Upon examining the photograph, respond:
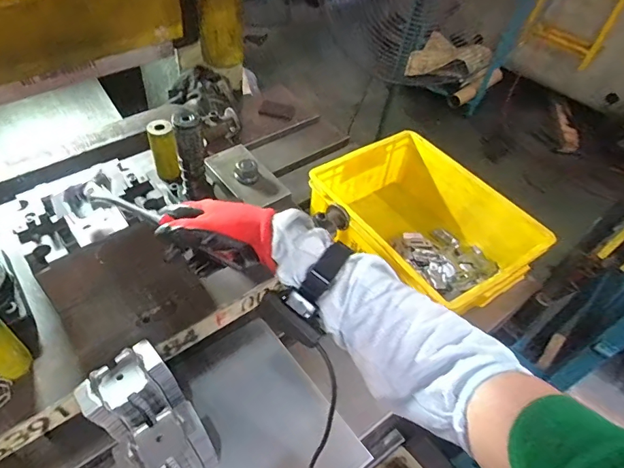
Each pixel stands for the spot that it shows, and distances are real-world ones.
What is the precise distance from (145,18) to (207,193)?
348mm

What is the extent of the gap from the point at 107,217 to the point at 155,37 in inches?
10.68

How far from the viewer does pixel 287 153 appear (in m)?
1.040

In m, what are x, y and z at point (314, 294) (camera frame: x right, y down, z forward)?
(0.001, 0.058, 0.418)

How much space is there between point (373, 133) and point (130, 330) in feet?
6.993

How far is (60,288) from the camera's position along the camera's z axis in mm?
537

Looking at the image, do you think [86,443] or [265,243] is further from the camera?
[86,443]

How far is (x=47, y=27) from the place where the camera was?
0.961 ft

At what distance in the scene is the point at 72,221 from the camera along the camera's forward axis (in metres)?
0.517

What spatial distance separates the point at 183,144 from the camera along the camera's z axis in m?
0.562

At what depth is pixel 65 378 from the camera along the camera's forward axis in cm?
48.7

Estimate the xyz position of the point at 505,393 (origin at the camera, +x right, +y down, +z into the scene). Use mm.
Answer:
(141, 117, 328)

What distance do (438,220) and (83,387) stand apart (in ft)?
2.337

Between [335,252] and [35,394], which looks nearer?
[335,252]

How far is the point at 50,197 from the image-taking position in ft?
1.669

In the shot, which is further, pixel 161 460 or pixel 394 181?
pixel 394 181

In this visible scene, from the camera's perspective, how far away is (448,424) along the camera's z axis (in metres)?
0.357

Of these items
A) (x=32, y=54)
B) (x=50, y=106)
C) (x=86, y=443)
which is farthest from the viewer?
(x=50, y=106)

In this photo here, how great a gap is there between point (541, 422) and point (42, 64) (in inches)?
17.00

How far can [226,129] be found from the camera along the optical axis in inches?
31.72

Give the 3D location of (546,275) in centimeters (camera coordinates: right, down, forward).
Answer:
(49.1, 8.7, 95.7)

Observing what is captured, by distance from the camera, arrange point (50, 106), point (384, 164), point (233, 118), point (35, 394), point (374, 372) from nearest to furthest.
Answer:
1. point (374, 372)
2. point (35, 394)
3. point (233, 118)
4. point (384, 164)
5. point (50, 106)

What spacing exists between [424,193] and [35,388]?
757 millimetres
